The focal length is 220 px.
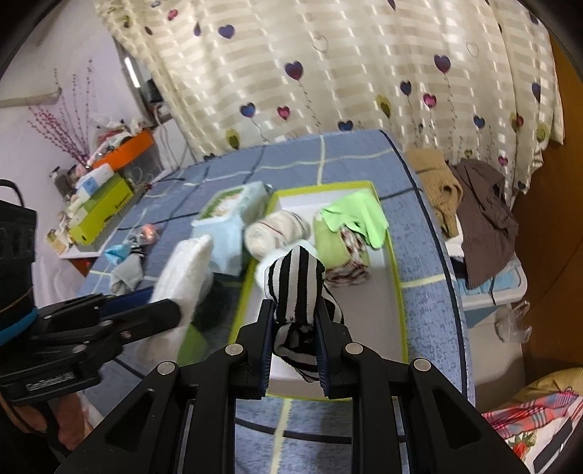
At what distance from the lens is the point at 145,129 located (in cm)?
67.4

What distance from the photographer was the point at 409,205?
0.284 meters

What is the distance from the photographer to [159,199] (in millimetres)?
569

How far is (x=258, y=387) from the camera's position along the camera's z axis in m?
0.065

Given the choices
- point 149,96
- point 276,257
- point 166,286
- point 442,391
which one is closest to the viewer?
point 442,391

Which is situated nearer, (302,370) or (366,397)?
(366,397)

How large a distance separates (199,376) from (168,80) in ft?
2.592

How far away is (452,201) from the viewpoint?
0.406m

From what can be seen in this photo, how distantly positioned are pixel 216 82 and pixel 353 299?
2.223 feet

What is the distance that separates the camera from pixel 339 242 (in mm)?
237

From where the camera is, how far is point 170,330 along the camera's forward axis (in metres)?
0.120

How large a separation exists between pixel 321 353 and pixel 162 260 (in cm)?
37.5

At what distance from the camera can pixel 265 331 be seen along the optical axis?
0.299 feet

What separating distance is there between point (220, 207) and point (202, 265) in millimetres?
162

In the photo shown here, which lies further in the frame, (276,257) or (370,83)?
(370,83)

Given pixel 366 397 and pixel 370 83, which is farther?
pixel 370 83

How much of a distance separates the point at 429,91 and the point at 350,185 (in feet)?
1.694

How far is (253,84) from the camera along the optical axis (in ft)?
1.700

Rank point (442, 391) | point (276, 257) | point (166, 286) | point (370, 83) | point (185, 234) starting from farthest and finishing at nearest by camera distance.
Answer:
point (370, 83)
point (185, 234)
point (276, 257)
point (166, 286)
point (442, 391)

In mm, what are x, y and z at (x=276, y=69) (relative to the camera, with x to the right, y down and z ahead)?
(-43, -526, 505)

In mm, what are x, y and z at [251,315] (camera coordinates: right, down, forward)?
(-40, 69, 217)

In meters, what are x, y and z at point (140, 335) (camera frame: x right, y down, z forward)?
(-0.086, 0.050, 0.100)

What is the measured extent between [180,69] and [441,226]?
0.873 m
